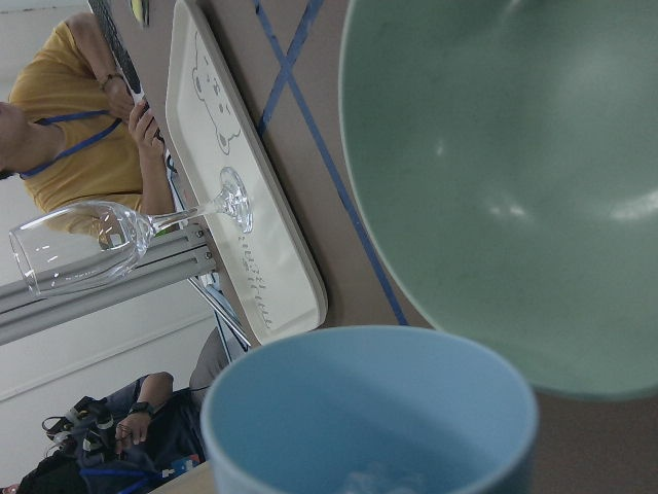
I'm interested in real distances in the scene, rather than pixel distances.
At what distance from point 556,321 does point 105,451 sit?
136.6 centimetres

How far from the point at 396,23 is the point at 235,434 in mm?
139

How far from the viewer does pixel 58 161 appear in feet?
4.382

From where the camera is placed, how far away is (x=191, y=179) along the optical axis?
1.901ft

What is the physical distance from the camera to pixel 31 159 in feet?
4.241

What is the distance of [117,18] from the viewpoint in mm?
705

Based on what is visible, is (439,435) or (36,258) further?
(36,258)

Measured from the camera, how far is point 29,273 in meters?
0.390

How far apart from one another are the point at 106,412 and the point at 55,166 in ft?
2.256

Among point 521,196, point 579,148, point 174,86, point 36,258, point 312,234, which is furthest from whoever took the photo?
point 174,86

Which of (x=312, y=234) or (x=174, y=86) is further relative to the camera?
(x=174, y=86)

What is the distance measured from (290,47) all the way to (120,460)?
4.291 ft

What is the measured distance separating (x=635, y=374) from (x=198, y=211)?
0.413 meters

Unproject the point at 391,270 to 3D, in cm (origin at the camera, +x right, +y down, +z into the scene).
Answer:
(2.3, 0.8, 17.8)

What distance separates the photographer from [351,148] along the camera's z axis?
0.177m

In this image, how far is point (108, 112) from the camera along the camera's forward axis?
1392 mm

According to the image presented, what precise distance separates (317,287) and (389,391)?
20.4 centimetres

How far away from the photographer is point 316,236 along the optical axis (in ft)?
1.180

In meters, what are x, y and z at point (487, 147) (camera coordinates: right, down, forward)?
(0.059, -0.038, 0.178)

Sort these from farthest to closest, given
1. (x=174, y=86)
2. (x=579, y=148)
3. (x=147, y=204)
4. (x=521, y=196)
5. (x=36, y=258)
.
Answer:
1. (x=147, y=204)
2. (x=174, y=86)
3. (x=36, y=258)
4. (x=521, y=196)
5. (x=579, y=148)

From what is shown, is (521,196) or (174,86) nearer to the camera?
(521,196)

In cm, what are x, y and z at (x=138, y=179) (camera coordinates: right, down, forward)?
(-55.3, -20.3, 138.4)

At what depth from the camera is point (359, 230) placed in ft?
0.990
